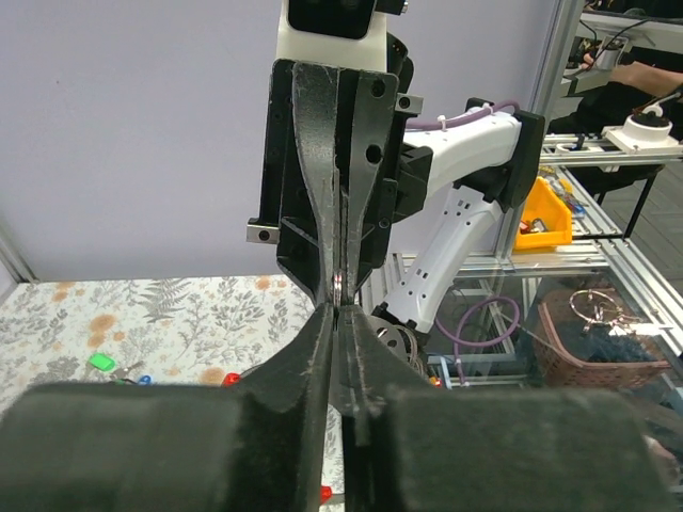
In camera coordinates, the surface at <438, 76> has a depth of 0.661 m.
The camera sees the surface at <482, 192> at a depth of 0.522 m.
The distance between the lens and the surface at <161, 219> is 0.823 m.
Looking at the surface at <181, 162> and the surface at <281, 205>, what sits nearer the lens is the surface at <281, 205>.
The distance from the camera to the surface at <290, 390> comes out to 0.073 m.
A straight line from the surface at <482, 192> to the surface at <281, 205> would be 0.378 m long.
